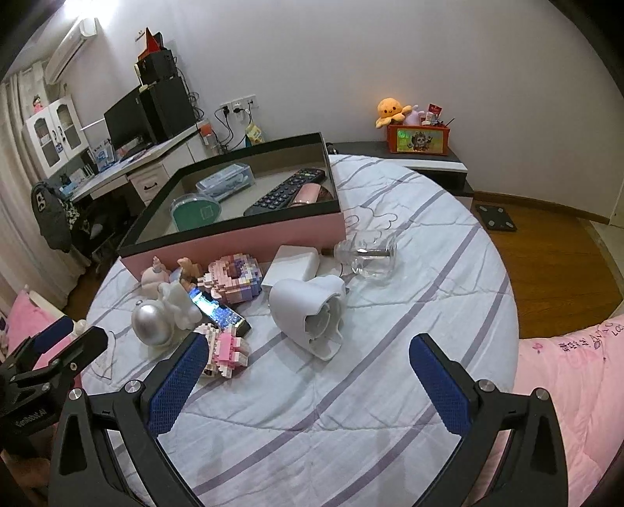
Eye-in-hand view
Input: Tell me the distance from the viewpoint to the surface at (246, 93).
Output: Close to 112.3 centimeters.
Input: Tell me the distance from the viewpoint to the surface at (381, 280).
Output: Close to 20.6 centimeters.
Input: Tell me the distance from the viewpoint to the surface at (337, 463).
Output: Close to 11.4 centimeters.
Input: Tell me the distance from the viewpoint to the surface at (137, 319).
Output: Close to 17.6 centimeters.
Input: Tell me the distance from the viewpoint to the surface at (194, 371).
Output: Close to 8.9 centimeters.
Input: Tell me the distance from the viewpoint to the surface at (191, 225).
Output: Close to 29.2 centimeters.
